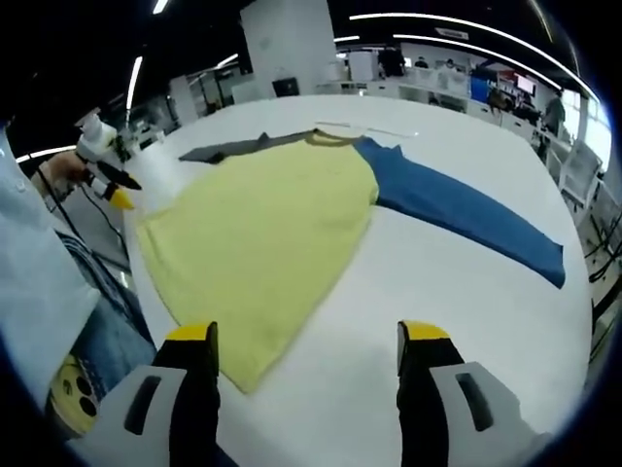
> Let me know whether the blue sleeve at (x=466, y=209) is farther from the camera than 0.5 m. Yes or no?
no
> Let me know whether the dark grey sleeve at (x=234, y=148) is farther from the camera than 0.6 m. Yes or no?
no
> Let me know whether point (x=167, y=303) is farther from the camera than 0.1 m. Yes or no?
yes
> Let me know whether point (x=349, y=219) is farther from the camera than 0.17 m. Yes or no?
yes
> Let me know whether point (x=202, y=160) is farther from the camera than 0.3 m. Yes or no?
yes
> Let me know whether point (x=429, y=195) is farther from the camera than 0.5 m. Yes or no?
no
